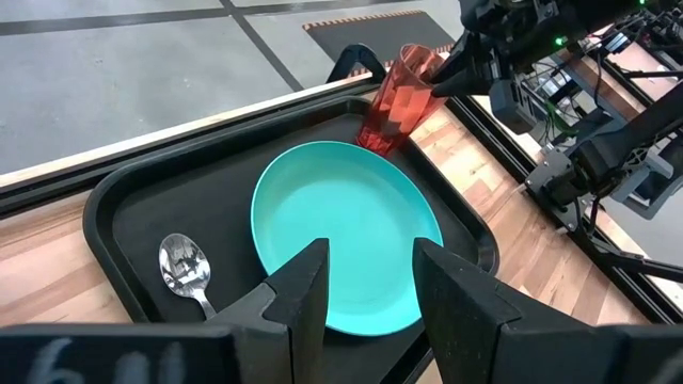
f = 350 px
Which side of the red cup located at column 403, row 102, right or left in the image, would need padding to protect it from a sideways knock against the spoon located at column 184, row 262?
left
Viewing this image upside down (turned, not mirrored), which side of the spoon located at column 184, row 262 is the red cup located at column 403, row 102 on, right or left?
left
